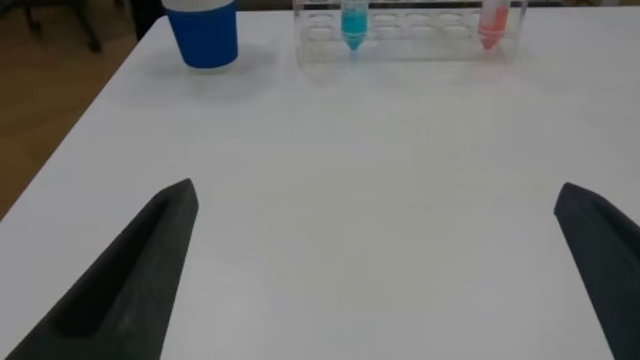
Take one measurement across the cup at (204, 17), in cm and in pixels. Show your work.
True span ~ 6.2 cm
Opposite edges: (170, 19), (235, 16)
Apparent span = sqrt((235 - 170)**2 + (19 - 16)**2) = 65 px
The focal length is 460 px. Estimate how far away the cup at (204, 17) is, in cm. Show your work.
Distance = focal length * true span / apparent span = 460 * 6.2 / 65 = 43.9 cm
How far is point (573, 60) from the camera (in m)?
0.506
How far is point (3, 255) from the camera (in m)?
0.303
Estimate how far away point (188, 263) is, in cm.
29.6
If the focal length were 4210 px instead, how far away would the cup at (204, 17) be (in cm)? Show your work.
Distance = focal length * true span / apparent span = 4210 * 6.2 / 65 = 401.6 cm
